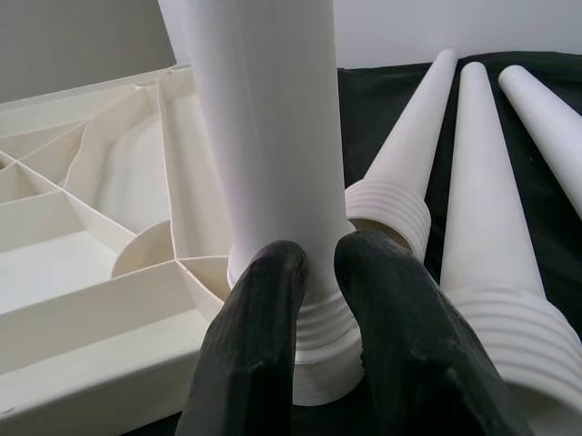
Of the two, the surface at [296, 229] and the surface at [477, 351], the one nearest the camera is the surface at [477, 351].
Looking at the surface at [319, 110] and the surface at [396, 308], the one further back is the surface at [319, 110].
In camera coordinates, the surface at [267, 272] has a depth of 75 mm.
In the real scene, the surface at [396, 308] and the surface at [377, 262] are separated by 13 mm, point to point.
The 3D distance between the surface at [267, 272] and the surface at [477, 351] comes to 40 mm.
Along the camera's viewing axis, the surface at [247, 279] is 74 mm out.
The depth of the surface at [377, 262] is 75 mm.
